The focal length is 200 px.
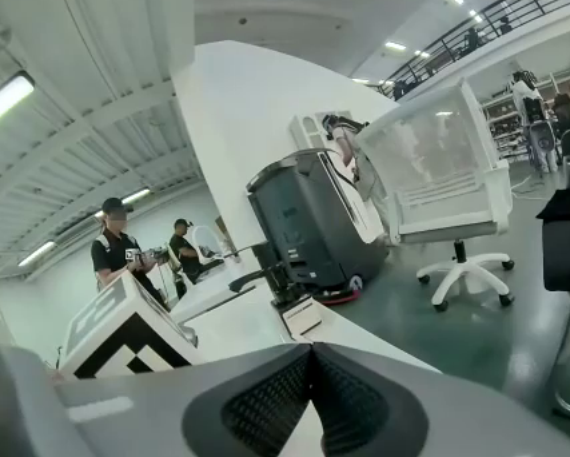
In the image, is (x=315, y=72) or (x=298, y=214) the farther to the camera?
(x=315, y=72)

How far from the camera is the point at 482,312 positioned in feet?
1.803

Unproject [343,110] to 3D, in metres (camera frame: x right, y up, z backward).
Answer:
(0.848, 1.815, -2.766)

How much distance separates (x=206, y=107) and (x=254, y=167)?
912mm

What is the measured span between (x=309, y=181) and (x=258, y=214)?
539 mm

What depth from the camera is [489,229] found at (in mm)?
485

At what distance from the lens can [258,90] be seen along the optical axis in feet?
8.187

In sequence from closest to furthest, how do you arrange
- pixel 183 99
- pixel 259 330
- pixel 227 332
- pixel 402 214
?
1. pixel 259 330
2. pixel 227 332
3. pixel 402 214
4. pixel 183 99

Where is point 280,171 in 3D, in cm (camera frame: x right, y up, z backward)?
(-2.9, 36.1, -126.8)

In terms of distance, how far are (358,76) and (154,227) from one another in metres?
7.348

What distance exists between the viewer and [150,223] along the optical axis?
4232mm

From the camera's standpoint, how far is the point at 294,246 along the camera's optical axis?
1.358 m

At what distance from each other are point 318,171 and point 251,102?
72.62 inches

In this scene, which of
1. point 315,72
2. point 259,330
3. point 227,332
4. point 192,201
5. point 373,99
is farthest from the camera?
point 192,201

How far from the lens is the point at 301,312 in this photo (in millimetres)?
335

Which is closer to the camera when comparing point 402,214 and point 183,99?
point 402,214

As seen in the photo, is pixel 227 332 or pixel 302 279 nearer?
pixel 227 332

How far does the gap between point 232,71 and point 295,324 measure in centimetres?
319.2

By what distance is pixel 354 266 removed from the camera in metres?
1.259

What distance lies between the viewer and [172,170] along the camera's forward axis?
3.831m

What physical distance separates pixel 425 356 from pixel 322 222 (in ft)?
2.928

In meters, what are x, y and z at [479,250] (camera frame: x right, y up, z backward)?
(1.239, -0.121, -0.938)

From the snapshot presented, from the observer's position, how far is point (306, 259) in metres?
1.304
